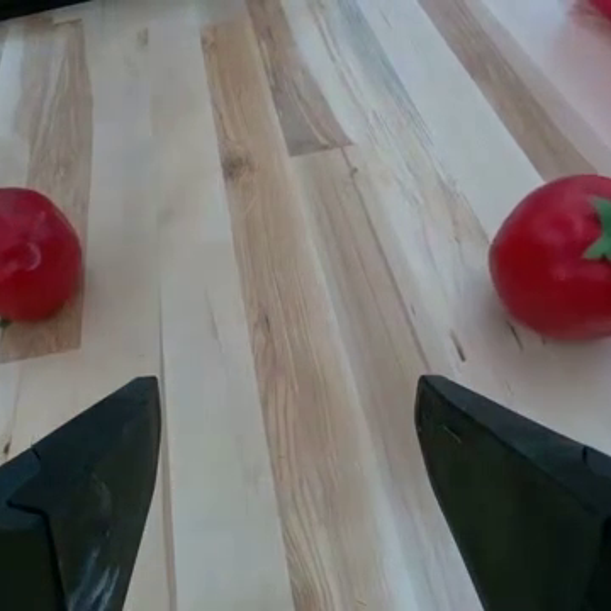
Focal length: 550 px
(1) Looking at the image, how far left or right of the fingertips is the red fruit at pixel [588, 265]? (in cm) Digits only. Use signs: + is right.
Solution: 12.2
(2) how far do I still have to push forward to be even with the red fruit at pixel [588, 265]
(in cm) Digits only.
Solution: 10.7
